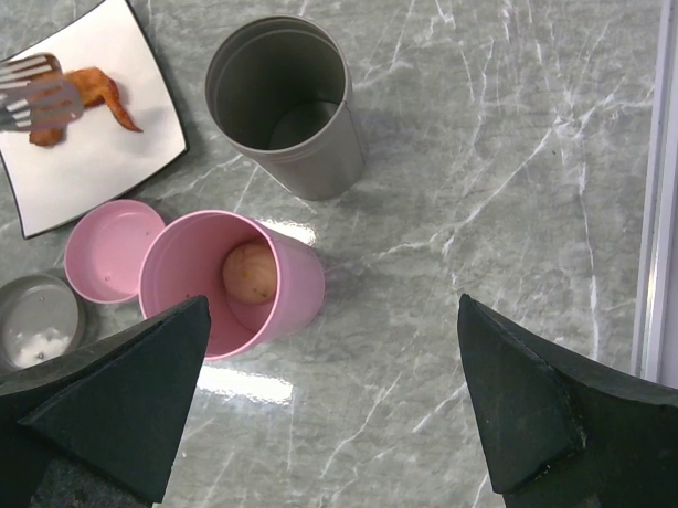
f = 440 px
Input: The spot at pixel (665,181) — depth?
Output: approx. 16.0 in
Input: What depth would a depth sensor at the camera report for the spot at pixel (162,487)?
Output: approx. 4.5 in
Input: From where this photo was taken, how far away is the spot at pixel (190,294)?
Output: approx. 14.9 in
